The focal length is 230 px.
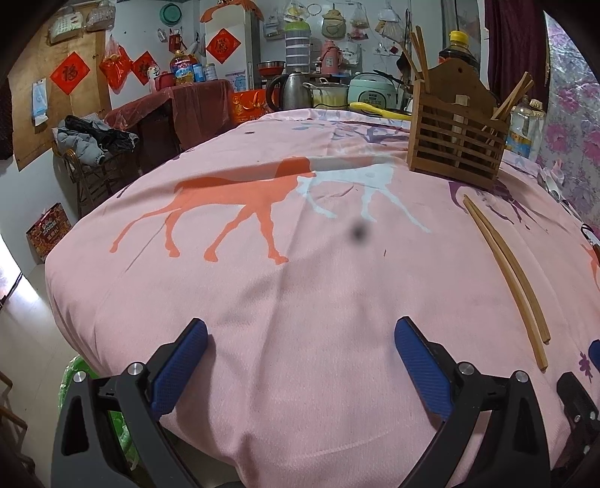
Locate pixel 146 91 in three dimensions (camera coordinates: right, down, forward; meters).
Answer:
(-1.667, -1.773, 1.576)

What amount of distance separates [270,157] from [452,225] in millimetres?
246

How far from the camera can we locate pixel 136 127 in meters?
1.27

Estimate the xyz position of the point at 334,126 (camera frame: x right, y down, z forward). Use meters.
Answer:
(0.077, -0.302, 0.478)

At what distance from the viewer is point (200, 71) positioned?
127.7 cm

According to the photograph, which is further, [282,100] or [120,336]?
[282,100]

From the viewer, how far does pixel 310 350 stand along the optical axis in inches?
4.10

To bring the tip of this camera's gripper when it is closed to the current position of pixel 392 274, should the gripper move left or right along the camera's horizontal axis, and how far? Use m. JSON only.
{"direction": "right", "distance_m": 0.059}

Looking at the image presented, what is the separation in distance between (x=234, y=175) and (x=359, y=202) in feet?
0.47

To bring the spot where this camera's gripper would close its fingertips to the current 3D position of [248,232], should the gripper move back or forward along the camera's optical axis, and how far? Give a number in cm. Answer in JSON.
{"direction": "forward", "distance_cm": 4.6}

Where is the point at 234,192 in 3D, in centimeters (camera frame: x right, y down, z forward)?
(-7.0, -6.6, 22.9)

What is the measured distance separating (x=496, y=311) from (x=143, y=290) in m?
0.24

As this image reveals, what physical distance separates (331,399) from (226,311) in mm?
72

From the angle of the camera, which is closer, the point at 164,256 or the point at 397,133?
the point at 164,256

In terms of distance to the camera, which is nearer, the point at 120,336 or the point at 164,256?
the point at 120,336

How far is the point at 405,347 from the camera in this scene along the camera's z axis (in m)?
0.09

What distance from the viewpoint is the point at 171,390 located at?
0.07m

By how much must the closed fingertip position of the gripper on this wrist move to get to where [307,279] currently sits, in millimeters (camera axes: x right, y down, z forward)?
(4, -20, 9)

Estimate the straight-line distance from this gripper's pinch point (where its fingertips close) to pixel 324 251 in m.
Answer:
0.05

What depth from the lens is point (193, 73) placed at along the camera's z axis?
1224 mm

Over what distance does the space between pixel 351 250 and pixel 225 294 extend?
0.293 feet

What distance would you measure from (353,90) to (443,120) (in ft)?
2.45

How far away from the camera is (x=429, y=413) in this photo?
7.5 cm

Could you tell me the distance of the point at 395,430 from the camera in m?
0.07

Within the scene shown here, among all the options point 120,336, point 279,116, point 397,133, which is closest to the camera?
point 120,336

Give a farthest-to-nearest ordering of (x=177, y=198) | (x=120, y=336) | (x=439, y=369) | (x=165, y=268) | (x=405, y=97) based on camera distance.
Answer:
1. (x=405, y=97)
2. (x=177, y=198)
3. (x=165, y=268)
4. (x=120, y=336)
5. (x=439, y=369)

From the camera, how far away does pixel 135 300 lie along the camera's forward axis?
0.12 meters
